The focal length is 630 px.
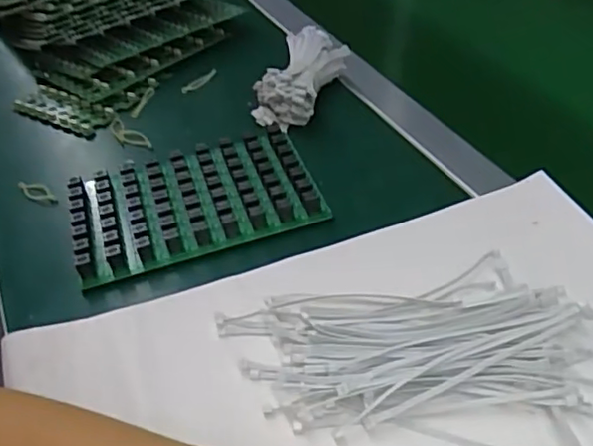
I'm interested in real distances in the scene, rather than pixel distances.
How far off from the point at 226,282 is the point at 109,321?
3.27 inches

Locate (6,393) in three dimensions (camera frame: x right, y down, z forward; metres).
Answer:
(-0.154, 0.091, 0.332)

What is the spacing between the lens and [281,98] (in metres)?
0.56

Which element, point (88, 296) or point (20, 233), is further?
point (20, 233)

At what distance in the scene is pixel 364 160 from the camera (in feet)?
1.75

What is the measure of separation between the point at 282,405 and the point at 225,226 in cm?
15.2

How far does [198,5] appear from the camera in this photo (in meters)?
0.71

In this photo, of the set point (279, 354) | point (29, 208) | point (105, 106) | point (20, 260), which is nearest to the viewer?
point (279, 354)

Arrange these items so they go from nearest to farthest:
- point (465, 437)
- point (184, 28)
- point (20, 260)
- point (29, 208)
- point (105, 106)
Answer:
point (465, 437) → point (20, 260) → point (29, 208) → point (105, 106) → point (184, 28)

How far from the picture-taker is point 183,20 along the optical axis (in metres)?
0.70

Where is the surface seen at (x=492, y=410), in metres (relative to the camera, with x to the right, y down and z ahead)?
(0.110, 0.105, 0.351)

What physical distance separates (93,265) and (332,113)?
26.9 cm

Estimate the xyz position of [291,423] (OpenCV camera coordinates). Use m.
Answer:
(-0.003, 0.114, 0.354)

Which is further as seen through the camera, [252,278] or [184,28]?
[184,28]

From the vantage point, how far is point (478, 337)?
1.227ft

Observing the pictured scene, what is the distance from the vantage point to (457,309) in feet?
1.31

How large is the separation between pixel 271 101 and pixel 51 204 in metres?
0.21

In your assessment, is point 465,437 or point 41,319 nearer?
point 465,437

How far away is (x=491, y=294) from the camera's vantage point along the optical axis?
1.356 feet

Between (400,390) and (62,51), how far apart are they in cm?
52.9

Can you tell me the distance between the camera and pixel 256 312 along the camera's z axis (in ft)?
1.35

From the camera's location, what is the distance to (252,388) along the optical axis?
14.80 inches

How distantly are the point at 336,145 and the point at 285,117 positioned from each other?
55mm
